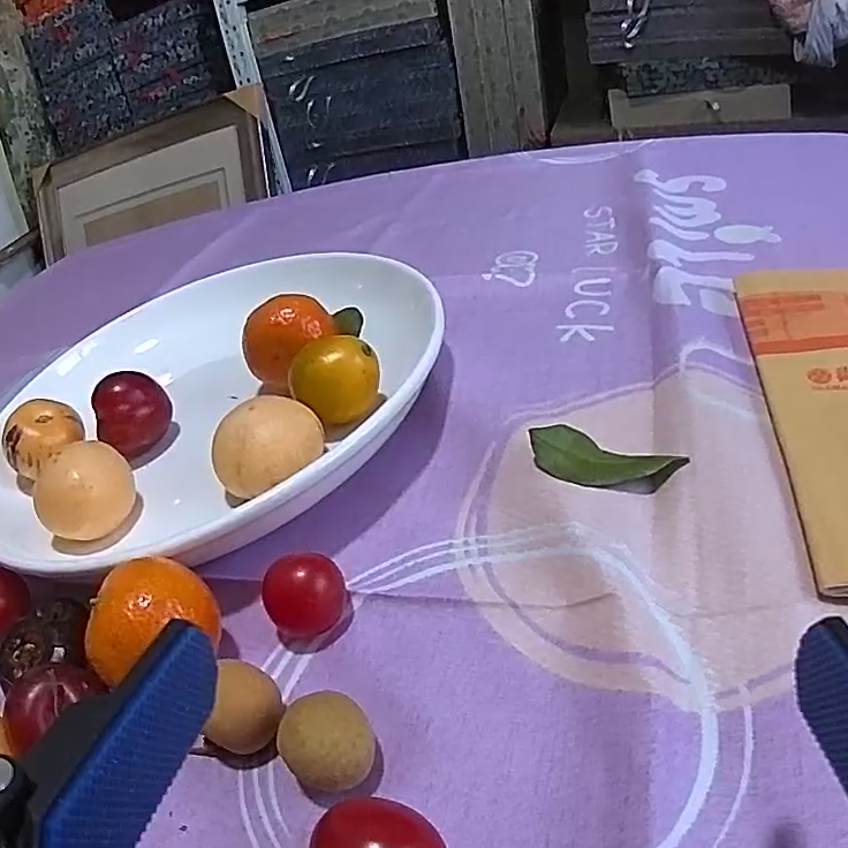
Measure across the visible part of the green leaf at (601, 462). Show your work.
Physical size ≈ 5.5 cm
Opposite edges: (529, 444), (668, 480)
Apparent size = √((668 − 529)² + (480 − 444)²) = 144 px
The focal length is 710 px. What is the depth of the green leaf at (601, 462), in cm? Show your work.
Depth = focal length × physical size ÷ apparent size = 710 × 5.5 ÷ 144 = 27.1 cm
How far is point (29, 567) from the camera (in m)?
0.21
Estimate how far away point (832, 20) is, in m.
0.96
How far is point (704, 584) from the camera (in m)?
0.21
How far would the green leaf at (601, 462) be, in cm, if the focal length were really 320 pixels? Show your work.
Depth = focal length × physical size ÷ apparent size = 320 × 5.5 ÷ 144 = 12.2 cm
